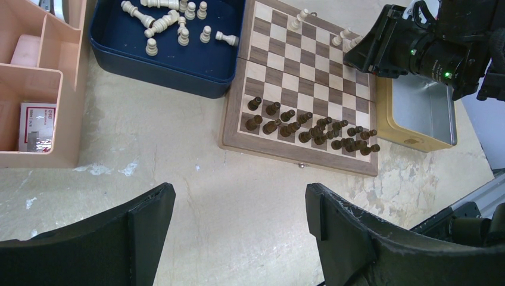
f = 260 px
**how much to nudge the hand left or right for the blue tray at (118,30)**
left 7.5 in

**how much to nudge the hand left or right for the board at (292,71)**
right 2.7 in

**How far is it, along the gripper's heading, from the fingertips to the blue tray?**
11.3 in

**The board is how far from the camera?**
17.1 in

